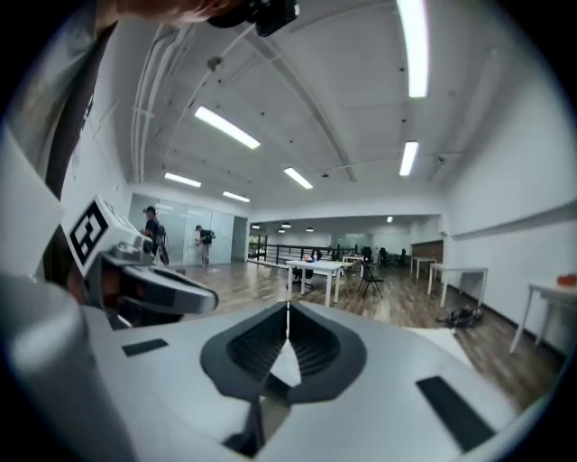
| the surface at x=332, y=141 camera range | 2.6 m |
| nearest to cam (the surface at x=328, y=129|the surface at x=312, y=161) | the surface at x=328, y=129 |
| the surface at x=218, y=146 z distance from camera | 3.1 m |
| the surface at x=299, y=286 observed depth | 3.1 m |
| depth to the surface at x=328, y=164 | 3.8 m |
